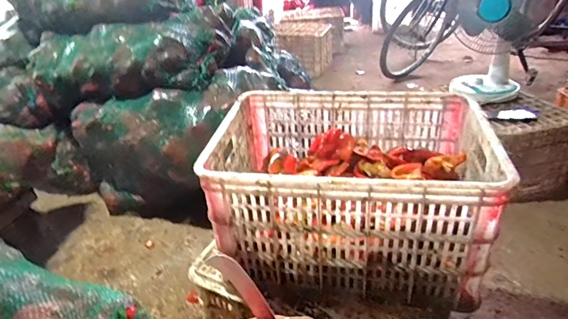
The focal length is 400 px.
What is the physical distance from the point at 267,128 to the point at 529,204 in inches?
43.40

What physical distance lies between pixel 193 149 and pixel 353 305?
732 mm

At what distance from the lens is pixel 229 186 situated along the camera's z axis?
661 mm

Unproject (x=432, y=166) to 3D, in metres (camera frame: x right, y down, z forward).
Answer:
(0.312, 0.015, 0.835)

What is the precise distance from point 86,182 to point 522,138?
1.633m

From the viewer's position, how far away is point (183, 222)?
139.8 centimetres

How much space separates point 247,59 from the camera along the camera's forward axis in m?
1.588

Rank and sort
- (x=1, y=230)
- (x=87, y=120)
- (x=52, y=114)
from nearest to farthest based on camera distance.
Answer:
(x=1, y=230), (x=87, y=120), (x=52, y=114)

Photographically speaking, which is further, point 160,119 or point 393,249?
point 160,119

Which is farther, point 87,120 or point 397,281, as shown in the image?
point 87,120

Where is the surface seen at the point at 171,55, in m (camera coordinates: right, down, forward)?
(-0.367, -0.340, 1.274)

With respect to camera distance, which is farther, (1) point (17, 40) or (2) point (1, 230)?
(1) point (17, 40)

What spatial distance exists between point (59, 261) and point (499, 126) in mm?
1518

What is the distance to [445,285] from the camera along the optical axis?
2.353 ft

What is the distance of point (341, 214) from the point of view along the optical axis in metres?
0.665

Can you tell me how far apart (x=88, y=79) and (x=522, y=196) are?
162.6 centimetres

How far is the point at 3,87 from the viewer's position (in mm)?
1582

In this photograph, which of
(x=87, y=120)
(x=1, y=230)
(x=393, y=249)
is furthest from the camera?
(x=87, y=120)

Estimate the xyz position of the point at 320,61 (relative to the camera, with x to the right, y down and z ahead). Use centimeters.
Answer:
(24.9, -66.7, 266.4)

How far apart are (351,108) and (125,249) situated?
34.77 inches

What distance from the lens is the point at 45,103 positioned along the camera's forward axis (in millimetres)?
1551

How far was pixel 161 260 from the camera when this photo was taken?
49.36 inches

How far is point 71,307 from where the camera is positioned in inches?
25.04
